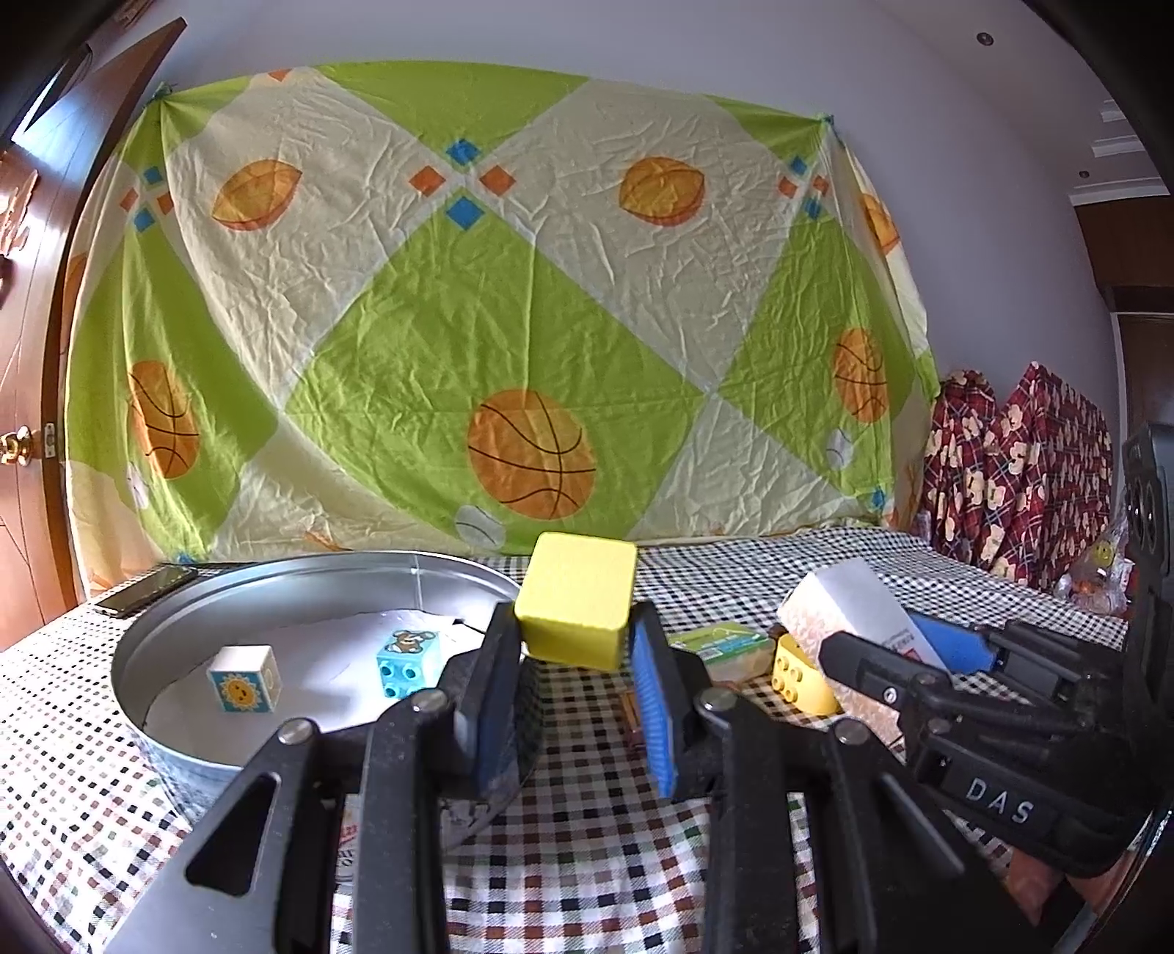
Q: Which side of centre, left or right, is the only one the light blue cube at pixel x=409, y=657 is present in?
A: left
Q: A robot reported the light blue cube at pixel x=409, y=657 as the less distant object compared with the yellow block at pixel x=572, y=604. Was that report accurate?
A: no
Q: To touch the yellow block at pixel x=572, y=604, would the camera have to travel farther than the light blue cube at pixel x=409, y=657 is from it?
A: no
